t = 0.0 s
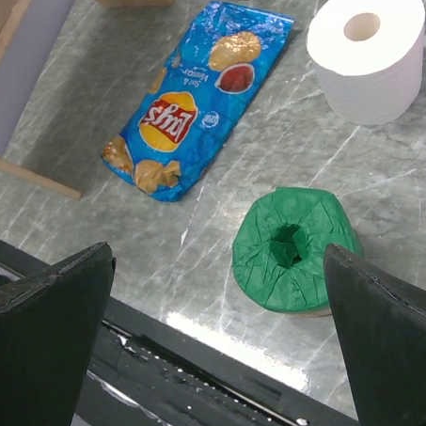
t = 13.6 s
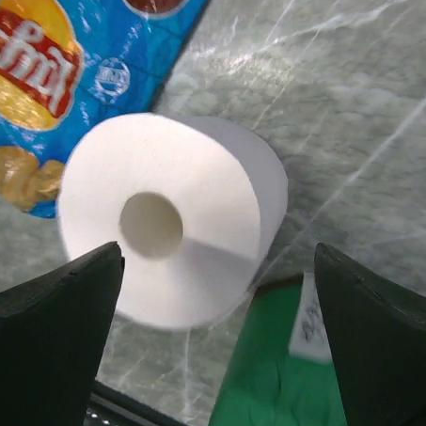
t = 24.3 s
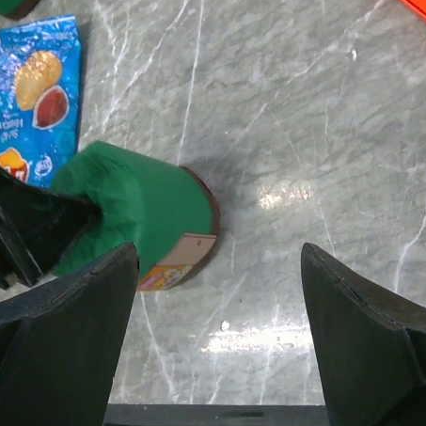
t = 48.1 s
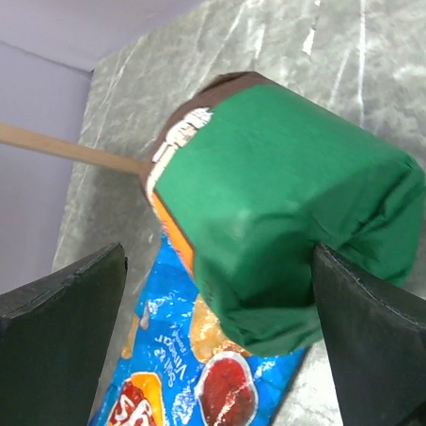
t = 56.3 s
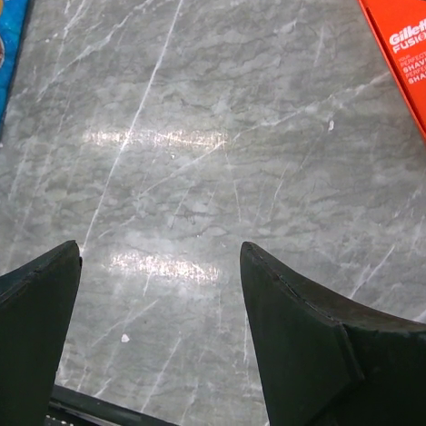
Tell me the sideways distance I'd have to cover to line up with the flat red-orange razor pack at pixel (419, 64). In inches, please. Right by 6.6 inches.
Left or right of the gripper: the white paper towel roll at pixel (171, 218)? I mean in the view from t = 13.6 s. Left.
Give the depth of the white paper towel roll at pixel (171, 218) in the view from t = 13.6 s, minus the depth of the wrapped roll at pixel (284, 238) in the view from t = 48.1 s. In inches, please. 1.6 inches.
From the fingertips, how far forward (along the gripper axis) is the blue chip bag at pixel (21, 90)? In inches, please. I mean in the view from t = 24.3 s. 12.7 inches.
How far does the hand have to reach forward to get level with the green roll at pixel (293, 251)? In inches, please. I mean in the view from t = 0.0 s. 4.2 inches.
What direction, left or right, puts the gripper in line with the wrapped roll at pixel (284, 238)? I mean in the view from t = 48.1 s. Right.
